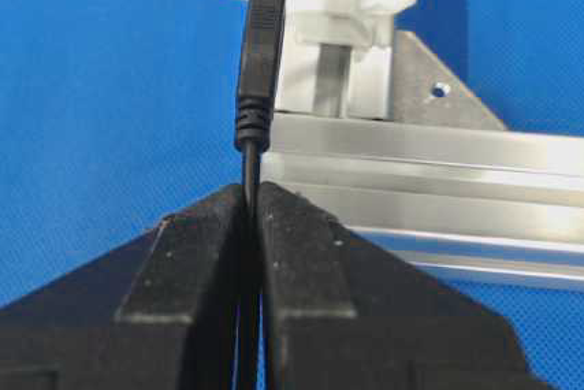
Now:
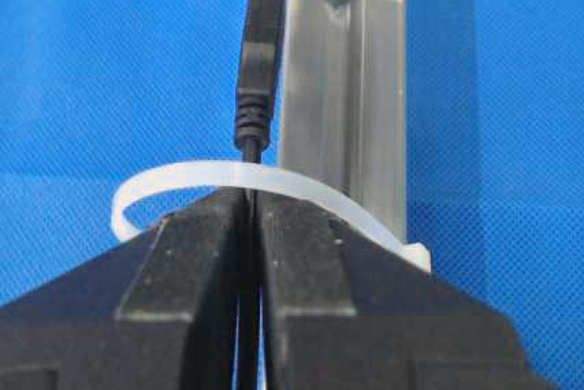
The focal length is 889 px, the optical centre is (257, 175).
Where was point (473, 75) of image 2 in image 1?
out of view
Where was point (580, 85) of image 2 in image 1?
out of view
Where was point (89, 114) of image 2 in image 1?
out of view
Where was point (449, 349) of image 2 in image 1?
on the gripper
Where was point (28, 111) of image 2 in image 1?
out of view
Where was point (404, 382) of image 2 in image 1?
on the gripper
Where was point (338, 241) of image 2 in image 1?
on the gripper
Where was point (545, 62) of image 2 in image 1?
out of view
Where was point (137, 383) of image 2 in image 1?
on the gripper
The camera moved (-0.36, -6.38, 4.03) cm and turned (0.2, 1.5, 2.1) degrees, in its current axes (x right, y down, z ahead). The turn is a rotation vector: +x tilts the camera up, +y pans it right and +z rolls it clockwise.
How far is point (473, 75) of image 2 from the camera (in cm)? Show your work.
Same point in image 1: out of view, so can't triangulate
Estimated depth: about 24.4 cm
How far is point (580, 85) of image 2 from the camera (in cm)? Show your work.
Same point in image 1: out of view, so can't triangulate
Estimated depth: about 24.1 cm
